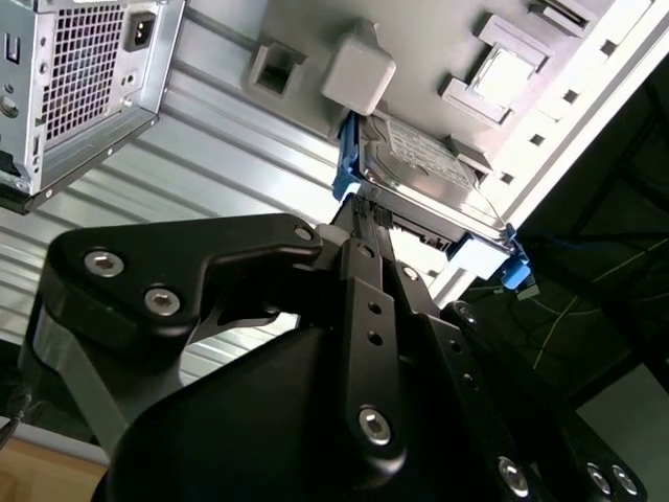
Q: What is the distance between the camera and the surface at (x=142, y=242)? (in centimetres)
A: The surface at (x=142, y=242) has a depth from the camera of 8.2 centimetres.
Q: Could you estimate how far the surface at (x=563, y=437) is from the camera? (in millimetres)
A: The depth of the surface at (x=563, y=437) is 86 millimetres.
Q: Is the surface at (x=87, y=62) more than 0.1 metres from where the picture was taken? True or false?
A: True.
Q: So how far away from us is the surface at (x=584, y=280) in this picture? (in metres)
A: The z-distance from the camera to the surface at (x=584, y=280) is 1.392 metres.
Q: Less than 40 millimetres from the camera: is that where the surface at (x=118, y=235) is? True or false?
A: False.
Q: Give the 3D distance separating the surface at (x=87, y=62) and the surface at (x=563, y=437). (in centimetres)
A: The vector from the surface at (x=87, y=62) to the surface at (x=563, y=437) has a length of 28.6 centimetres.
